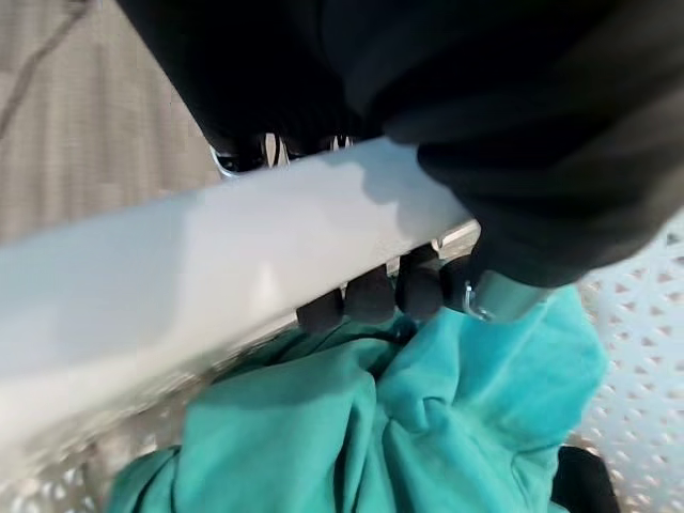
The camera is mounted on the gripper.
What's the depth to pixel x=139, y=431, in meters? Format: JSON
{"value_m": 0.141}
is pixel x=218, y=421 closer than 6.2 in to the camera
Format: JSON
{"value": true}
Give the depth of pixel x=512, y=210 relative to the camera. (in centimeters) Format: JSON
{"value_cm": 6.8}
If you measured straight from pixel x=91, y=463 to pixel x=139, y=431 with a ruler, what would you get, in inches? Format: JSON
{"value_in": 0.8}
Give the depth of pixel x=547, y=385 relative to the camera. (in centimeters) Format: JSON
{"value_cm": 17.4}
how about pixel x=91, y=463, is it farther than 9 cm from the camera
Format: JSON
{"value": true}
